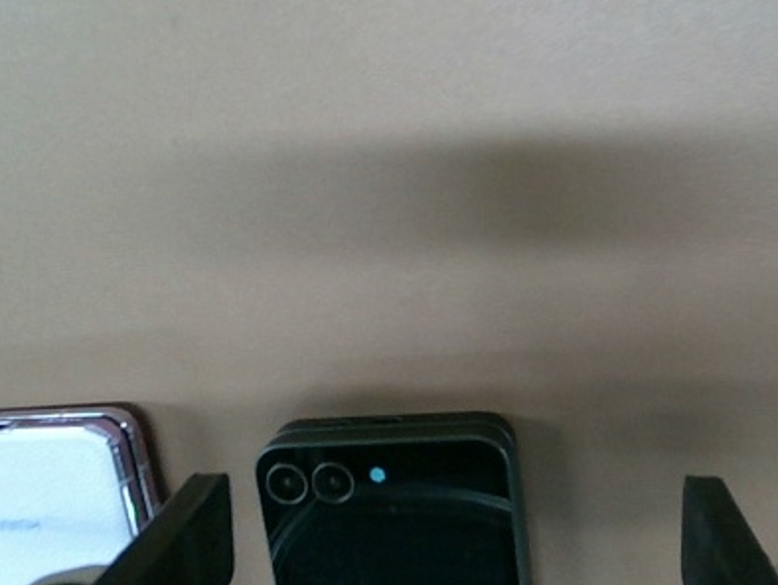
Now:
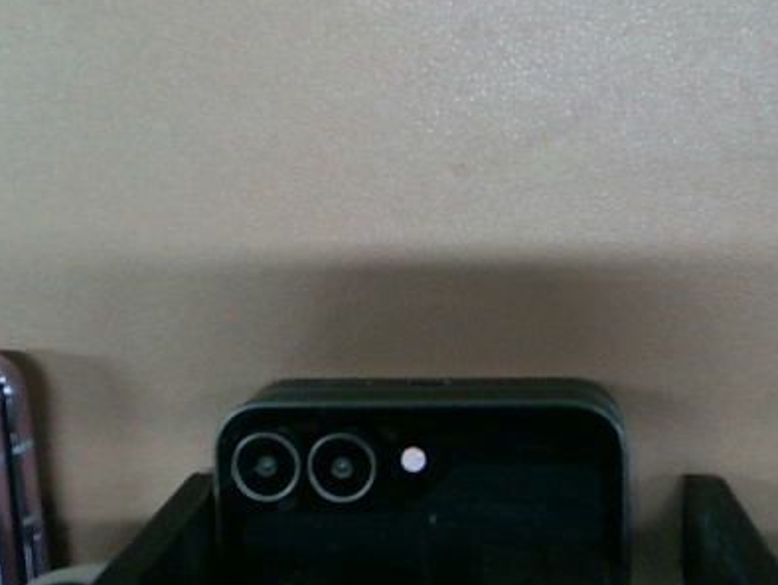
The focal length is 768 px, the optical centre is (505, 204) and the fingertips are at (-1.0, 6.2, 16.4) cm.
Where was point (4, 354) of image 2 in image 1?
[123, 407]
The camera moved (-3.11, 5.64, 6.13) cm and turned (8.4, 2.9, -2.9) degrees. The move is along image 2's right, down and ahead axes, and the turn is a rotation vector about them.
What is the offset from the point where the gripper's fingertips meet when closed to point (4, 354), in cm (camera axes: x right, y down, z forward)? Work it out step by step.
Same point in image 1: (123, 407)
Lens distortion: small
Corrected for the turn = (123, 407) rotated by (-8.4, -2.9, 2.9) degrees = (38, 518)
Shift in y = 518 - 354 = 164 px
Pixels from centre = 518 - 204 = 314 px
Depth = (focal length * move down - pixels from centre * move ahead) / shift = (768 * 5.64 - 314 * 6.13) / 164 = (4331.52 - 1924.82) / 164 = 2406.7 / 164 = 14.7 cm
Right of the camera = (x - centre x) * depth / focal length = (4 - 505) * 14.7 / 768 = -9.6 cm
Down from the camera = (y - centre y) * depth / focal length = (354 - 204) * 14.7 / 768 = 2.9 cm
Offset = (right, down, depth) - fingertips = (-9.6, 2.9, 14.7) - (-1.0, 6.2, 16.4) = (-8.6, -3.3, -1.7) cm
Between the fingers? no
